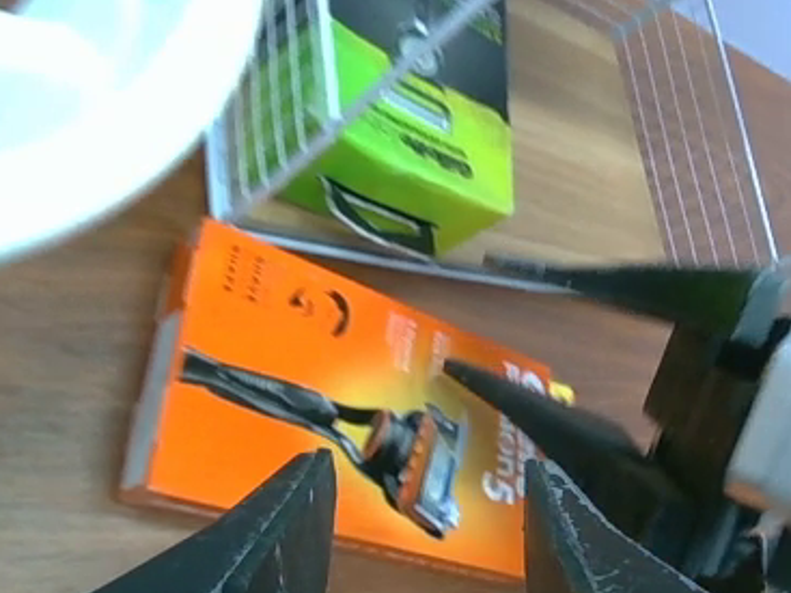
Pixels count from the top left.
The fingertips would draw even with the orange box at x=279, y=359 after a forward move of 0.113 meters.
The side of the gripper that the orange box at x=279, y=359 is on is the left.
